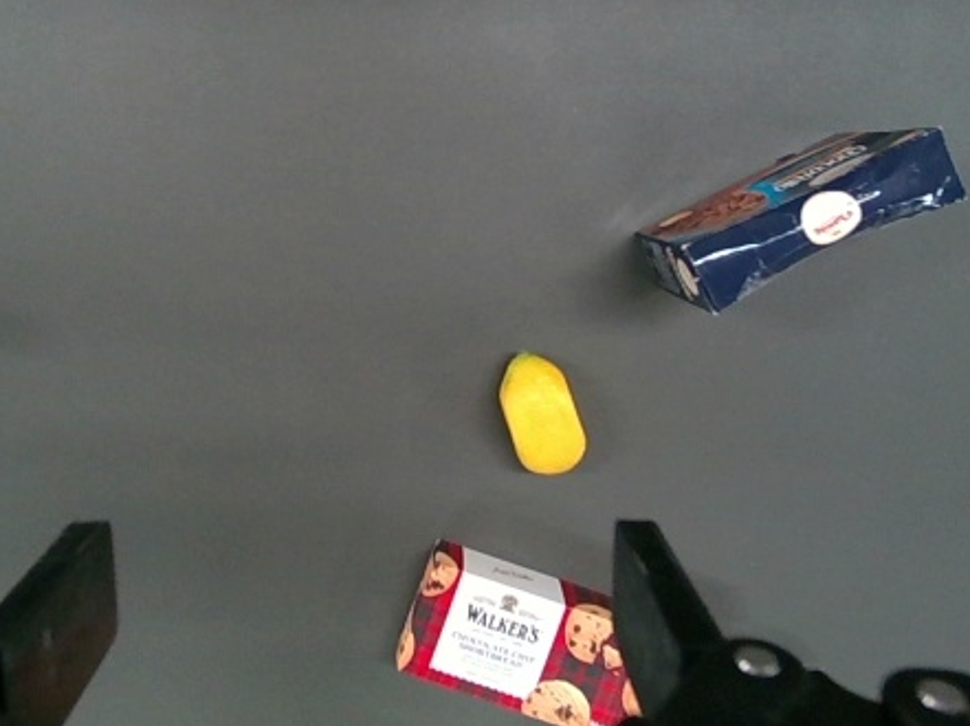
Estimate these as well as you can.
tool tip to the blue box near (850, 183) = 39.2 cm
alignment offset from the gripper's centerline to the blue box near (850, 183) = 24.3 cm to the right, 4.8 cm up
